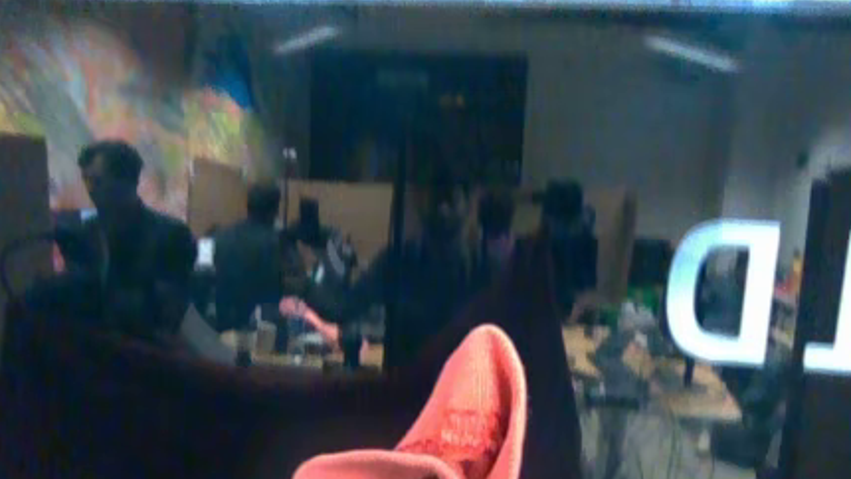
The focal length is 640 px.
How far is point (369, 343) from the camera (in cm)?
43.0
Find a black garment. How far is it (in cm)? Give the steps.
Pixel: (246, 258)
Edge pixels: (247, 220), (250, 317)
Apparent size = sqrt((250 - 247)^2 + (317 - 220)^2) = 97 px
True size: about 6.6 cm
Distance = focal length * true size / apparent size = 640 * 6.6 / 97 = 43.5 cm
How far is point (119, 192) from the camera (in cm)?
43.9
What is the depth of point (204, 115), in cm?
42.5
